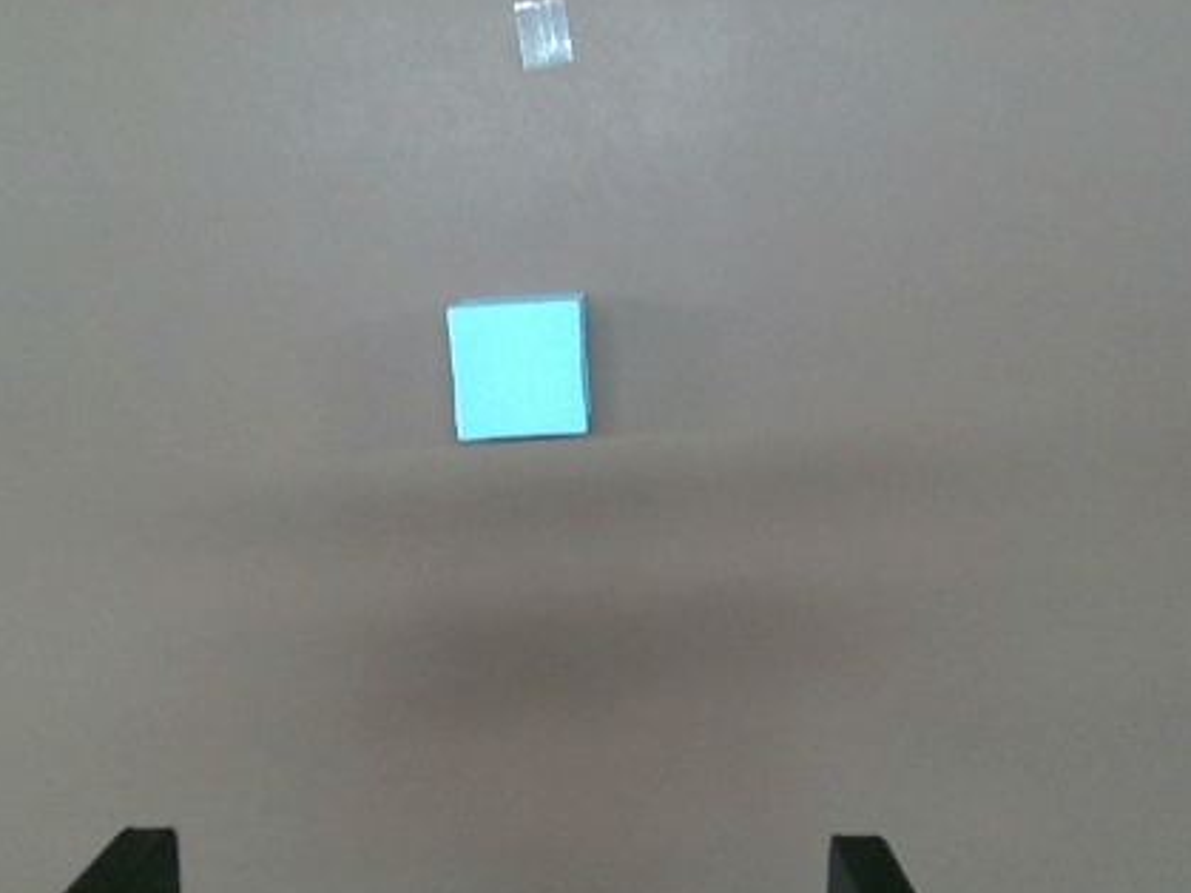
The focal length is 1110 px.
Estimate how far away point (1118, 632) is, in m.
0.56
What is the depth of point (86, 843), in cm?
59.3
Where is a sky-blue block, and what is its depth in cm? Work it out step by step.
Location: (515, 348)
Opposite edges: (515, 300), (523, 436)
Size in pixels = √((523 - 515)² + (436 - 300)²) = 136 px
Actual size ≈ 6.1 cm
Distance = focal length · actual size / size in pixels = 1110 · 6.1 / 136 = 49.8 cm
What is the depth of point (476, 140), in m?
0.52
